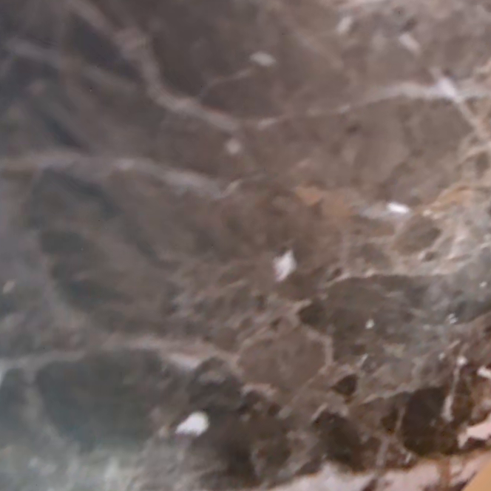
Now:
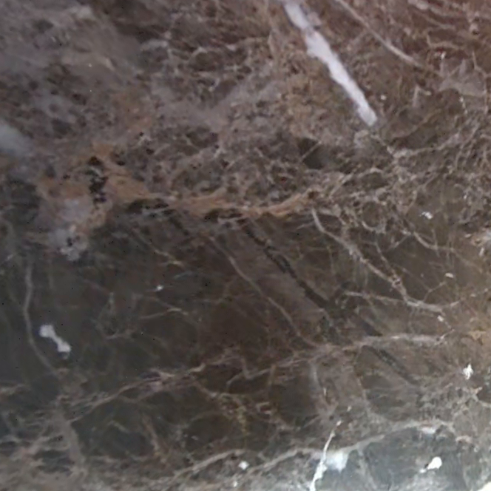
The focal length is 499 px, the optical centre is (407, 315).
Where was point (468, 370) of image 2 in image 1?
[284, 263]
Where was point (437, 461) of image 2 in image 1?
[198, 421]
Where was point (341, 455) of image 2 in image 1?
out of view
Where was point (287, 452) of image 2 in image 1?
out of view
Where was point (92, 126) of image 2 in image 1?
out of view
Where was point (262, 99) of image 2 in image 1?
out of view
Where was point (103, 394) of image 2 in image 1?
out of view
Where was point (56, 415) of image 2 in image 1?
out of view
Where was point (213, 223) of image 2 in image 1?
out of view
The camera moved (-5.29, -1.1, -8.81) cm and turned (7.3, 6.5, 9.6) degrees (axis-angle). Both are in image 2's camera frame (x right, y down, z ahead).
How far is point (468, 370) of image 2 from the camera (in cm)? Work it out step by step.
Match in image 1: (284, 263)
Lens distortion: small
Corrected for the turn = (284, 263) rotated by (-7.3, -6.5, -9.6) degrees = (221, 353)
Parallax in x = 221 - 468 = -247 px
Pixels from centre = 221 - 407 = -186 px
Depth = (focal length * move right - pixels from centre * move ahead) / parallax = (499 * (-5.29) - (-186) * (-8.81)) / (-247) = (-2639.71 - 1638.66) / (-247) = -4278.37 / (-247) = 17.3 cm
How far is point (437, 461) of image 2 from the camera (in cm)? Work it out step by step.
Match in image 1: (198, 421)
Lens distortion: small, but non-square pixels can throw off triangulation
Estimated depth ~ 17.0 cm
